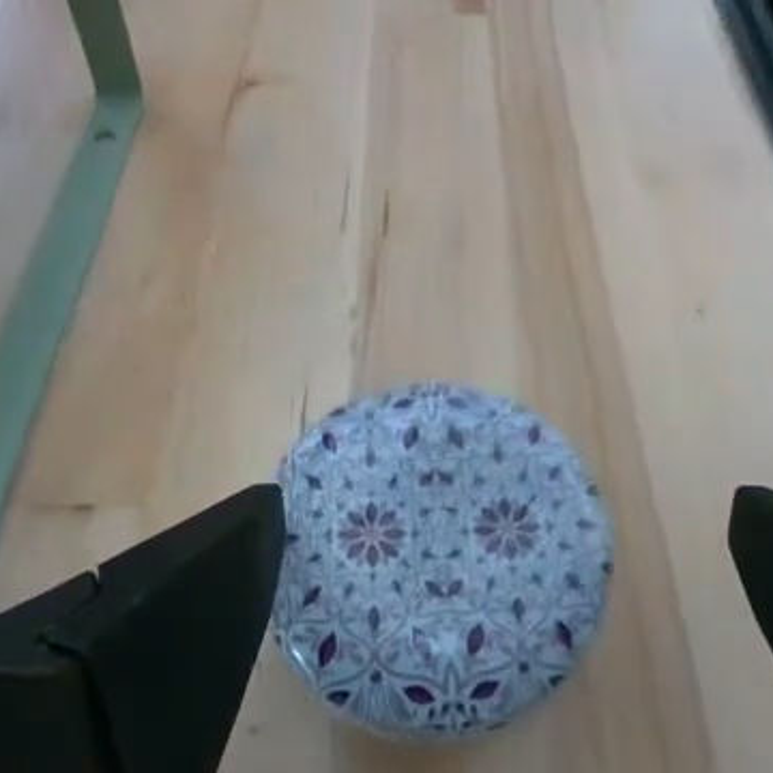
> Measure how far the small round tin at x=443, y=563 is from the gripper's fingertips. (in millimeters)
around 14 millimeters
